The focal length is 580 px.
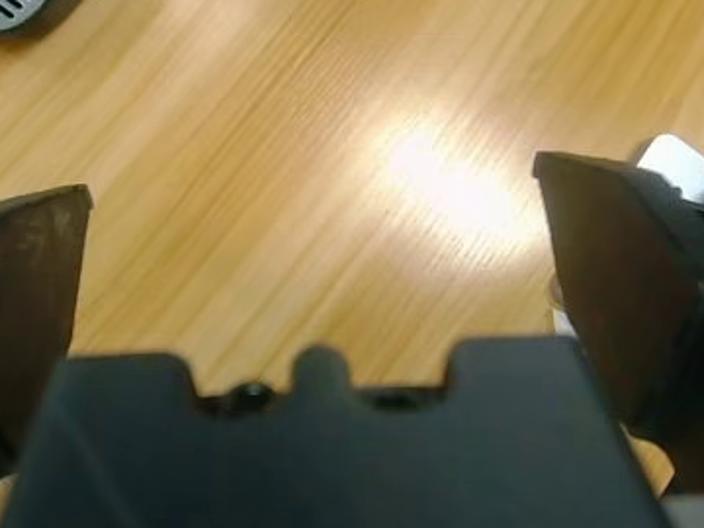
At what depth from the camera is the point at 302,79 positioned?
304mm

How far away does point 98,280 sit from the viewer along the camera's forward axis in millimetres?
283

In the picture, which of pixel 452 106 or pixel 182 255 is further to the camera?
pixel 452 106

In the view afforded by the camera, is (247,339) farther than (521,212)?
No

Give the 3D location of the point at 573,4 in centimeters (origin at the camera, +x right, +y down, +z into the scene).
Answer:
(12.5, -14.6, 33.0)

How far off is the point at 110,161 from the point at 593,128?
261 mm

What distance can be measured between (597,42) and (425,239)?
151 mm

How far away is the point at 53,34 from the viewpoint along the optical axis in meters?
0.283

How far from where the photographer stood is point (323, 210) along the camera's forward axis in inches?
11.93

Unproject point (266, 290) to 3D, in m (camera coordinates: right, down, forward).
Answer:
(-0.044, 0.014, 0.297)

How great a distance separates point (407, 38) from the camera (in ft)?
1.030

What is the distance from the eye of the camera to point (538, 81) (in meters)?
0.325

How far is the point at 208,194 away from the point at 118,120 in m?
0.060

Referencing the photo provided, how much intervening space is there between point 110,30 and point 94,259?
0.120 meters

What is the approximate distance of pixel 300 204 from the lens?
0.301 meters

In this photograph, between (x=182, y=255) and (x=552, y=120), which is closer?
(x=182, y=255)

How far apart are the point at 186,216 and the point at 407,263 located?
0.118 meters

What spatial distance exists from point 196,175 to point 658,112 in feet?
0.845

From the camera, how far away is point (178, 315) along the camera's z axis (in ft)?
0.948

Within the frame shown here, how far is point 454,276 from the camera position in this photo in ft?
1.026

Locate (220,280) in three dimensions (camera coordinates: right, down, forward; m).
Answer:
(-0.067, 0.009, 0.293)
